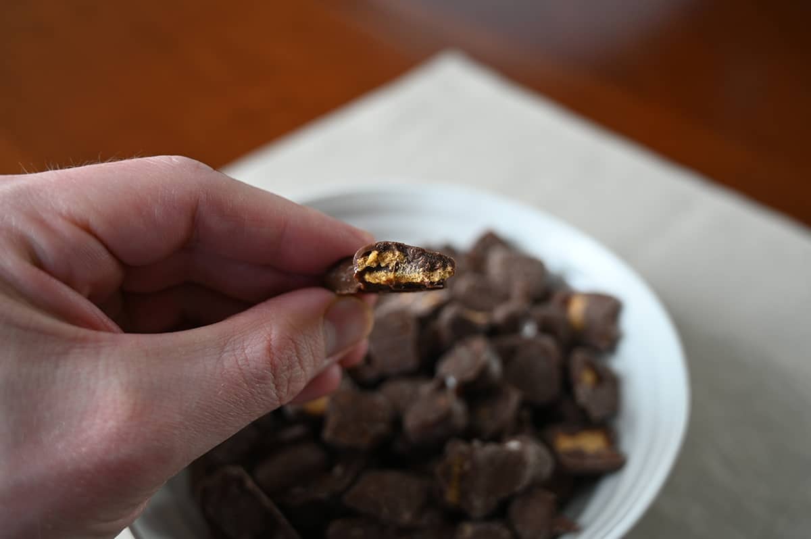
> Farther one, the surface at [580, 454] or the chocolate covered graham cracker at [390, 269]?
The surface at [580, 454].
> the depth at the surface at [563, 445]?
11.8 inches.
> How far off is the surface at [474, 394] from whoever took this picture?
12.2 inches.
